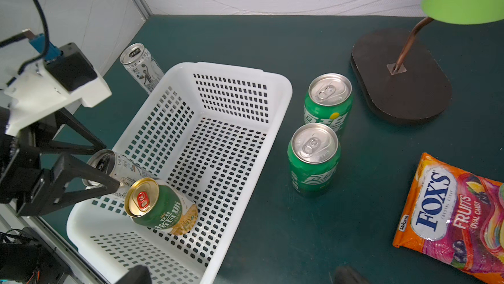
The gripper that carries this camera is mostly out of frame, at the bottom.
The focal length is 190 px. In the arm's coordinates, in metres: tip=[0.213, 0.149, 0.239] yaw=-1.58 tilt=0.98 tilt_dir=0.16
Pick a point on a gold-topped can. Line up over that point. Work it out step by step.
Gold-topped can: pixel (157, 207)
Going straight down, the gripper lands at: (276, 281)
Offset right in the image ~ -0.145 m
Offset up in the image ~ 0.081 m
Image right, in the arm's axes = (cos(yaw), sin(yaw)) = (cos(-1.58), sin(-1.58)) = (-0.009, -1.000)
Image up, in the arm's axes = (-sin(yaw), cos(yaw)) = (1.000, -0.009)
Move = offset right * image right + offset up * image up = -0.145 * (-0.009, -1.000) + 0.081 * (1.000, -0.009) = (0.082, 0.144) m
New position = tip + move = (0.213, 0.149) + (0.082, 0.144) = (0.295, 0.293) m
Distance to move = sqrt(0.082**2 + 0.144**2) = 0.166 m
Lined up before moving (within 0.02 m)? 0.166 >= 0.02, so no
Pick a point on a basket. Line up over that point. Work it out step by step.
Basket: pixel (199, 135)
Going straight down, the gripper lands at: (276, 281)
Offset right in the image ~ -0.151 m
Offset up in the image ~ 0.274 m
Image right, in the arm's axes = (cos(yaw), sin(yaw)) = (cos(-1.58), sin(-1.58)) = (-0.009, -1.000)
Image up, in the arm's axes = (-sin(yaw), cos(yaw)) = (1.000, -0.009)
Move = offset right * image right + offset up * image up = -0.151 * (-0.009, -1.000) + 0.274 * (1.000, -0.009) = (0.275, 0.149) m
New position = tip + move = (0.213, 0.149) + (0.275, 0.149) = (0.488, 0.298) m
Distance to move = sqrt(0.275**2 + 0.149**2) = 0.313 m
Lined up before moving (within 0.02 m)? 0.313 >= 0.02, so no
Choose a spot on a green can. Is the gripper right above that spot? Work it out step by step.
Green can: pixel (313, 147)
Going straight down, the gripper lands at: (276, 281)
Offset right in the image ~ 0.069 m
Offset up in the image ~ 0.139 m
Image right, in the arm's axes = (cos(yaw), sin(yaw)) = (cos(-1.58), sin(-1.58)) = (-0.009, -1.000)
Image up, in the arm's axes = (-sin(yaw), cos(yaw)) = (1.000, -0.009)
Move = offset right * image right + offset up * image up = 0.069 * (-0.009, -1.000) + 0.139 * (1.000, -0.009) = (0.138, -0.070) m
New position = tip + move = (0.213, 0.149) + (0.138, -0.070) = (0.351, 0.079) m
Distance to move = sqrt(0.138**2 + (-0.070)**2) = 0.155 m
Lined up (within 0.02 m)? 0.155 >= 0.02, so no
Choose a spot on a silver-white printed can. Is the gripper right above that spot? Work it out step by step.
Silver-white printed can: pixel (138, 61)
Going straight down, the gripper lands at: (276, 281)
Offset right in the image ~ -0.230 m
Offset up in the image ~ 0.359 m
Image right, in the arm's axes = (cos(yaw), sin(yaw)) = (cos(-1.58), sin(-1.58)) = (-0.009, -1.000)
Image up, in the arm's axes = (-sin(yaw), cos(yaw)) = (1.000, -0.009)
Move = offset right * image right + offset up * image up = -0.230 * (-0.009, -1.000) + 0.359 * (1.000, -0.009) = (0.361, 0.227) m
New position = tip + move = (0.213, 0.149) + (0.361, 0.227) = (0.574, 0.376) m
Distance to move = sqrt(0.361**2 + 0.227**2) = 0.426 m
Lined up (within 0.02 m)? 0.426 >= 0.02, so no
